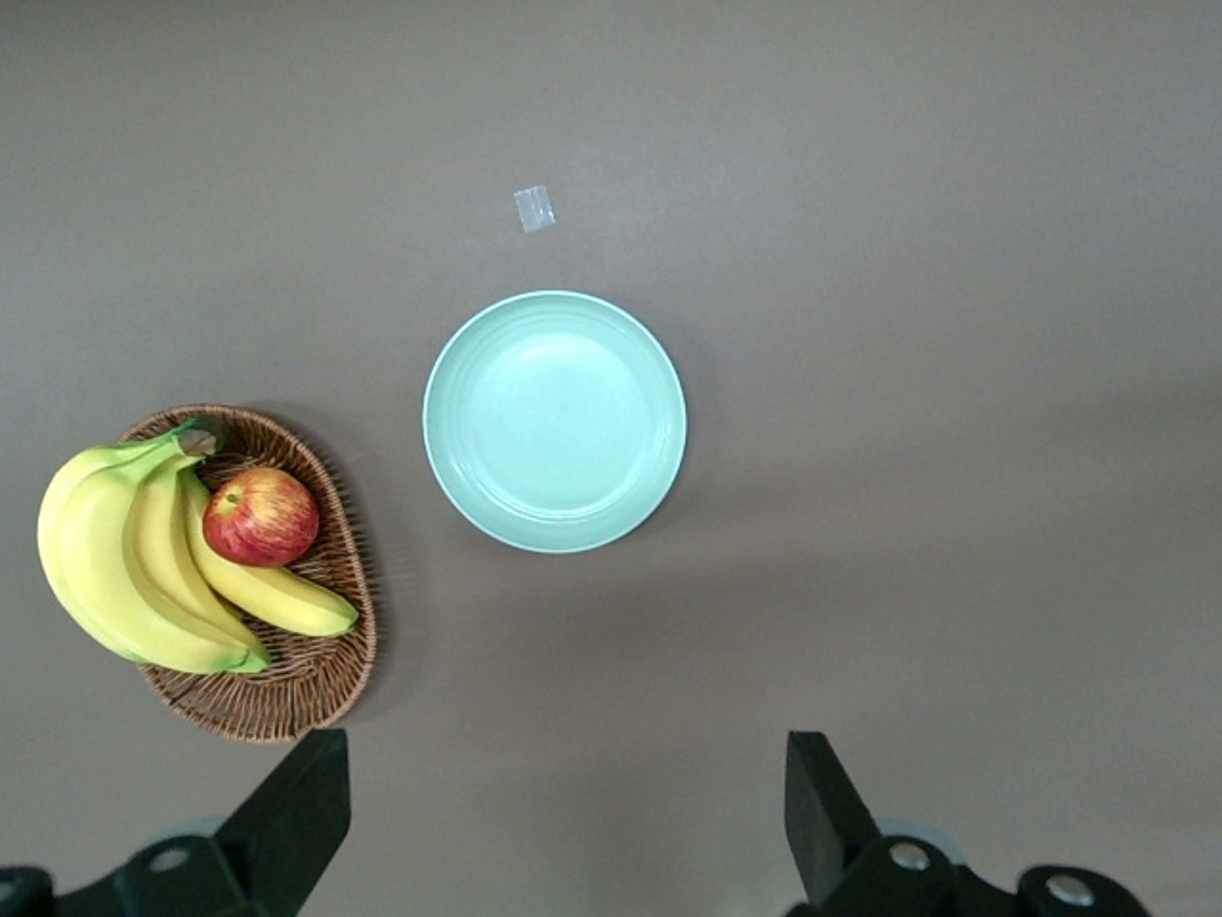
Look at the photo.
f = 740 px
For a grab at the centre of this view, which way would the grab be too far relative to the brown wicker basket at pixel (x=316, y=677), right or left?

right

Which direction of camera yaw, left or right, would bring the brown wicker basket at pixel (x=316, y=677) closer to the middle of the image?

left

